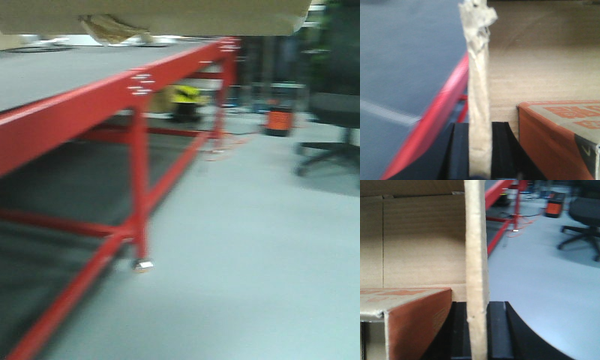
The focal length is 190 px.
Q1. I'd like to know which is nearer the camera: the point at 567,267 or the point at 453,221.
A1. point at 453,221

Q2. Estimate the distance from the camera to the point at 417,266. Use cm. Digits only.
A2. 26.9

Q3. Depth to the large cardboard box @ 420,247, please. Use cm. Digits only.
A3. 27.1

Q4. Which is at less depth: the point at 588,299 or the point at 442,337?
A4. point at 442,337

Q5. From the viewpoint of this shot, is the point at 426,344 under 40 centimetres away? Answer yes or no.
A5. Yes.

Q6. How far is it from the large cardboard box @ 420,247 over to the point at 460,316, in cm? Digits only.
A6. 20.1

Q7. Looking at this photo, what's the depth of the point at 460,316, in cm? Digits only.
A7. 9.2

